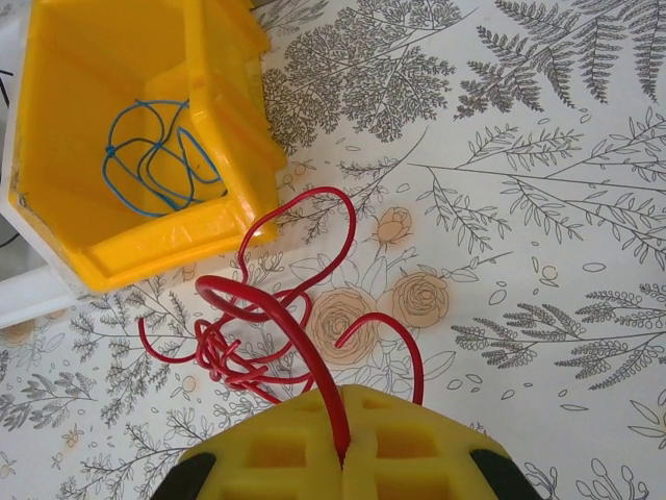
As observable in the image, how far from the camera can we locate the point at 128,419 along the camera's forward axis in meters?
0.239

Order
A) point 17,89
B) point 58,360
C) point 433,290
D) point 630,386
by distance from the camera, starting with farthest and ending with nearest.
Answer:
point 58,360 > point 17,89 > point 433,290 > point 630,386

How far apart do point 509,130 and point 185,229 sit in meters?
0.166

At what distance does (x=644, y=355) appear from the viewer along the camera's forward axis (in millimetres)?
152

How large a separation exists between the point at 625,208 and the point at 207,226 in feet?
0.612

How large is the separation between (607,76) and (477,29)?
69mm

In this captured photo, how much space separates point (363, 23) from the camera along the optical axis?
24.4cm

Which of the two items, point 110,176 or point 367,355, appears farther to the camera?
point 110,176

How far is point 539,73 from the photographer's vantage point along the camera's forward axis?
0.195m

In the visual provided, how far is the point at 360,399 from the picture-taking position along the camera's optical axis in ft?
0.269

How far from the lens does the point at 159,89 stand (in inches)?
11.69

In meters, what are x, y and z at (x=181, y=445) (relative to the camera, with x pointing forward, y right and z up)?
(0.220, -0.085, -0.107)

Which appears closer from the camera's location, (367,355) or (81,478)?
(367,355)

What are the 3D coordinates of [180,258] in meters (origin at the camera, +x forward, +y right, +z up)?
(0.212, -0.081, -0.005)

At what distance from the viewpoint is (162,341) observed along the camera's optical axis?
24.3 cm

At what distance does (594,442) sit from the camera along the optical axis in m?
0.151

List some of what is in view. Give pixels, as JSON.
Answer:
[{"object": "blue wire", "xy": [156, 167]}]

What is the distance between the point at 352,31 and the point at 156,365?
23.3 cm
